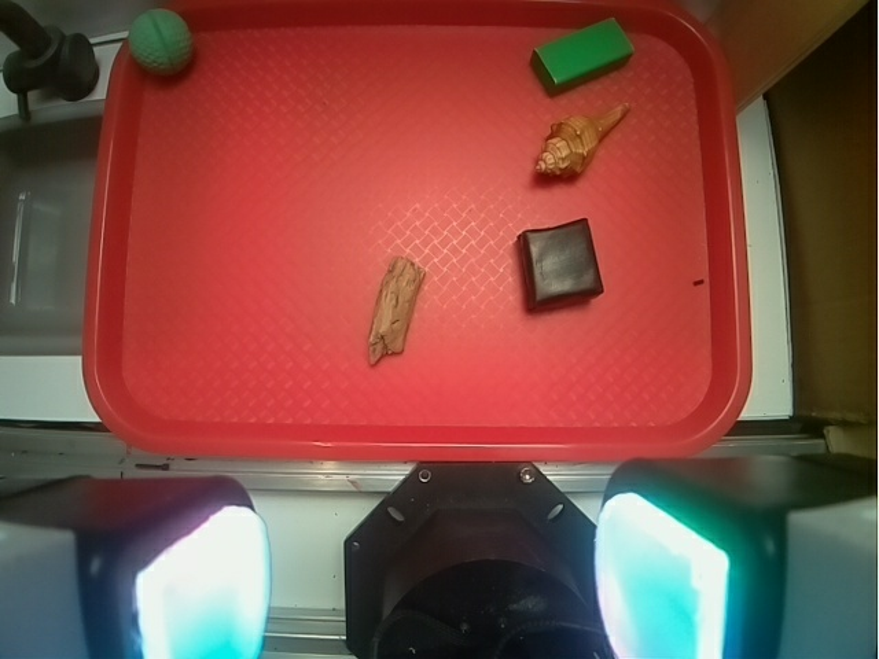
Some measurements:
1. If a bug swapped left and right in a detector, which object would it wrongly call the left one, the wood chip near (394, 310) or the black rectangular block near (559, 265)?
the black rectangular block
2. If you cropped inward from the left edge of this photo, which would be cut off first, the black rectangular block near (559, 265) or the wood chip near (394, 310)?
the wood chip
